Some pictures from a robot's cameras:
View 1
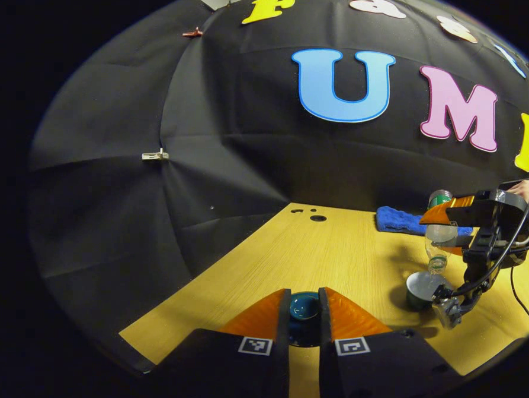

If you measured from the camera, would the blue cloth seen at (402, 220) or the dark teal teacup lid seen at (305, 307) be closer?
The dark teal teacup lid.
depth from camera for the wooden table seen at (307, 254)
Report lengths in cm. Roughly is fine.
38 centimeters.
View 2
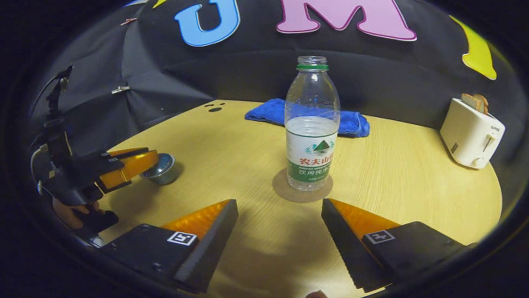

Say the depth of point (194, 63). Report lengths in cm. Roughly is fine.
61 centimeters.
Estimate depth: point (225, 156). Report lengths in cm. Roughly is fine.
36 centimeters.
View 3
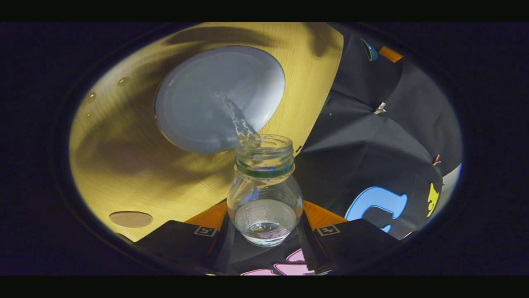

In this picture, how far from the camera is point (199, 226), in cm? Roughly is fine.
8 centimeters.
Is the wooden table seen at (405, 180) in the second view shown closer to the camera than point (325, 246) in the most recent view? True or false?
False.
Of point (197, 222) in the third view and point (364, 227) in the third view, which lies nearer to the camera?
Point (364, 227) in the third view.
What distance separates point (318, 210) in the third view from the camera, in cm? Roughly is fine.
11 centimeters.
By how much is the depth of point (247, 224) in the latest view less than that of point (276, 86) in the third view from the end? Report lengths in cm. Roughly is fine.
44 centimeters.
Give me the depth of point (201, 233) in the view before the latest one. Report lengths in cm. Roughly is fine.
9 centimeters.
